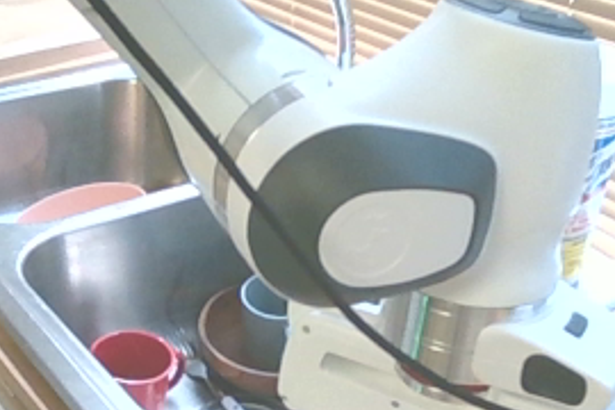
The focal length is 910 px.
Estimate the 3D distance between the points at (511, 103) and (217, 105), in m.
0.133
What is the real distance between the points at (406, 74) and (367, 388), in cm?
20.0
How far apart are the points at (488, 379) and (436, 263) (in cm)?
8.9
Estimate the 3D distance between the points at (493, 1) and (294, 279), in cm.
14.4
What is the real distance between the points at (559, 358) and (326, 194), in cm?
15.2
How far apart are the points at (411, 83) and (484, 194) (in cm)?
5.6
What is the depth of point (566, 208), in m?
0.411
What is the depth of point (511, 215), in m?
0.404
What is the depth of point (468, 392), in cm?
47.2
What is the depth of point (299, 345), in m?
0.536
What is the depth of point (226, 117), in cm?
41.8
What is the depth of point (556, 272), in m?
0.438
